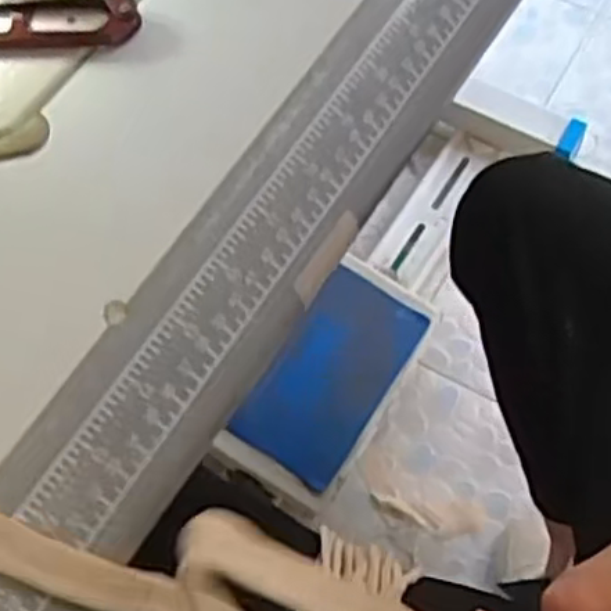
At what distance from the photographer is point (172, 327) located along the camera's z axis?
1.028ft

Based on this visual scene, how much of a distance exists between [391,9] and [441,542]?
0.74 m

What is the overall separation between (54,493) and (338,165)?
0.15 meters

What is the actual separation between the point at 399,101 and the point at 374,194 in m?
0.04

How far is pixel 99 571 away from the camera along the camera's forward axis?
0.30m

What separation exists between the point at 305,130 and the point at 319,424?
0.71 metres

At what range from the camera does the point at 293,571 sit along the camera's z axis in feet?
0.88

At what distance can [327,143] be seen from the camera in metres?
0.35

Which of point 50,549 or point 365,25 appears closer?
point 50,549

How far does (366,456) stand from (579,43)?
2.289ft

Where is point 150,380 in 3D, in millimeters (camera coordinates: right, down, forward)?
(-51, 25, 309)

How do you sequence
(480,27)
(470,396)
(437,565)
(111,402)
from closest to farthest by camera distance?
(111,402), (480,27), (437,565), (470,396)

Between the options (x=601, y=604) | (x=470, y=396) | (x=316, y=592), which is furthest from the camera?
(x=470, y=396)

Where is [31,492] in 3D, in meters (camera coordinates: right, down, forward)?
(-0.085, 0.058, 0.290)

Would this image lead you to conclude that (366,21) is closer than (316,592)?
No

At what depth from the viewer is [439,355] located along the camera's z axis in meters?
1.10

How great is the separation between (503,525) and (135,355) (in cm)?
78.4

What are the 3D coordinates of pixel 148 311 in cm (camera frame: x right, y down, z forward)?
(-5.3, 0.2, 31.4)

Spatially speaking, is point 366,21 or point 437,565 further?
point 437,565

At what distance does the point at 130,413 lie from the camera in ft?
1.00

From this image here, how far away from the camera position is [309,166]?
1.121 feet

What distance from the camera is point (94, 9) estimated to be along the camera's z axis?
1.191ft

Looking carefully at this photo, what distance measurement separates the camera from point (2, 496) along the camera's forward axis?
0.941 feet
